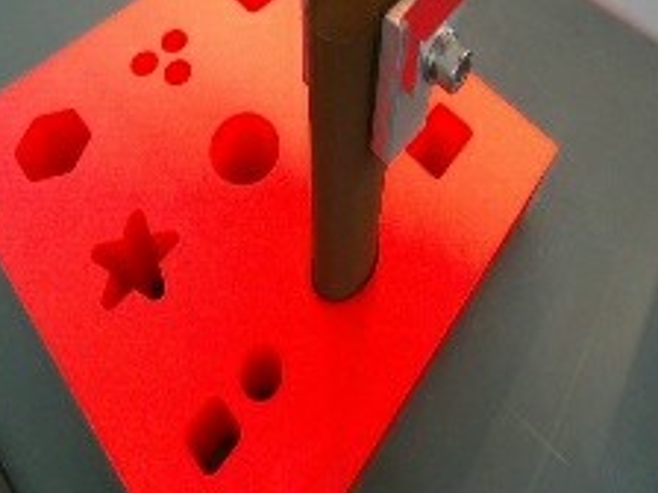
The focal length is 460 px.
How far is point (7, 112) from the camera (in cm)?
23.2
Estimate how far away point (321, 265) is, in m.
0.185
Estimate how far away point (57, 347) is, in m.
0.181
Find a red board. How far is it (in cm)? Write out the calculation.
Pixel: (142, 192)
Edges: (22, 83), (413, 389)
Apparent size = sqrt((413 - 22)^2 + (389 - 83)^2) = 497 px
Real size ≈ 22.8 cm
Distance = focal length * real size / apparent size = 460 * 22.8 / 497 = 21.1 cm
